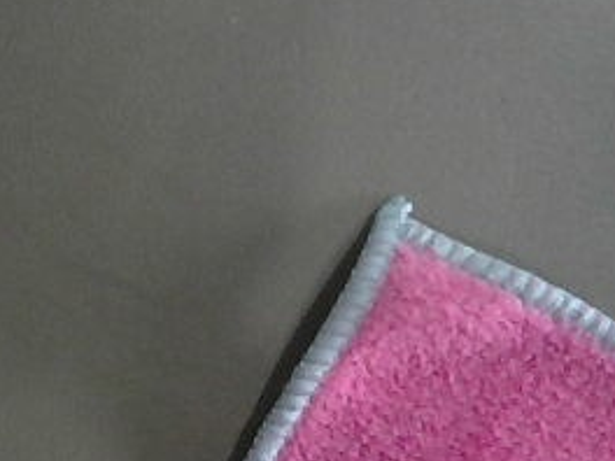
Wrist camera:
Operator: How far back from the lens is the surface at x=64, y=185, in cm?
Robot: 21.2 cm
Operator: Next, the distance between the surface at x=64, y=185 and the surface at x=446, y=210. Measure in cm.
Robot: 7.9 cm
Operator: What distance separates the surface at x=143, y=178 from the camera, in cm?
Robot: 21.5 cm
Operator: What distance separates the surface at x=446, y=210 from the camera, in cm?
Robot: 23.0 cm
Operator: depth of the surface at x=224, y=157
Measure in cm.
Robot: 21.9 cm
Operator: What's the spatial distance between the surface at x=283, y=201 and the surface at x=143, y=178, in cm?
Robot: 2.9 cm
